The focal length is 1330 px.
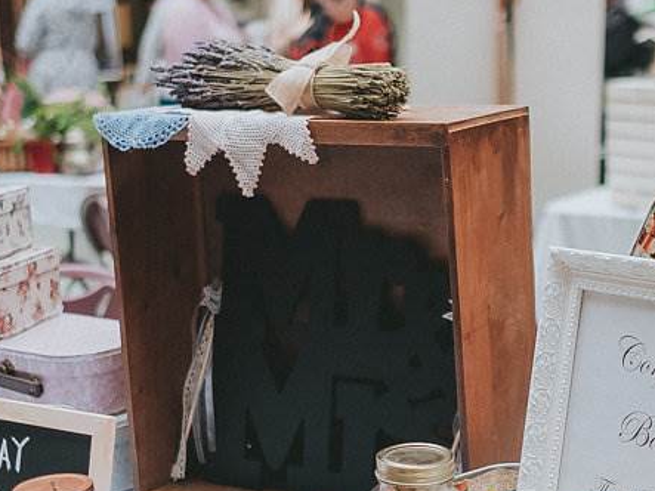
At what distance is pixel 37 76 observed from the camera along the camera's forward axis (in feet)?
22.5

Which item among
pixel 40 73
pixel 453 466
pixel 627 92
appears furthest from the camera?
pixel 40 73

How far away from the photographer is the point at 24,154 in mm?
4872

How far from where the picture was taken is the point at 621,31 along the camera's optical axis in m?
4.99

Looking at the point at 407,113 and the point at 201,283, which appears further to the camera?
the point at 201,283

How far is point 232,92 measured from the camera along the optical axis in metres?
1.50

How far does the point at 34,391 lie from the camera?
1643 millimetres

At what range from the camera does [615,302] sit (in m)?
1.11

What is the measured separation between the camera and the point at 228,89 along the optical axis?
150 cm

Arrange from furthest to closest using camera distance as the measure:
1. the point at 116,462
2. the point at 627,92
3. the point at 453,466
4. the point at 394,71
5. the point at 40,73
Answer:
the point at 40,73 → the point at 627,92 → the point at 116,462 → the point at 394,71 → the point at 453,466

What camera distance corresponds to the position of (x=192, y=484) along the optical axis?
165 cm

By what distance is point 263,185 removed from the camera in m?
1.65

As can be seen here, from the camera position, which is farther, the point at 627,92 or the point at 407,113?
the point at 627,92

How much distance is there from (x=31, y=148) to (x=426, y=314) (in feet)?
11.7

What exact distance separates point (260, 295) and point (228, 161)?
0.55 feet

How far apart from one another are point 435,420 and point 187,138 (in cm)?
42

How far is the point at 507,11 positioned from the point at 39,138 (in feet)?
6.01

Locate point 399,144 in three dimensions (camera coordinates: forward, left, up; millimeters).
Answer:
(1319, -72, 100)

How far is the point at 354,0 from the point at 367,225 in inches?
138

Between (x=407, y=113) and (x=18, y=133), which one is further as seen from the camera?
(x=18, y=133)

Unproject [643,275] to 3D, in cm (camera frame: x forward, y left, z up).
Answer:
(108, -26, -2)

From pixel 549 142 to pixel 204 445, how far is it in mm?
2553

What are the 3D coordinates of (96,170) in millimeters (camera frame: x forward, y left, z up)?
(4812, 811, 261)
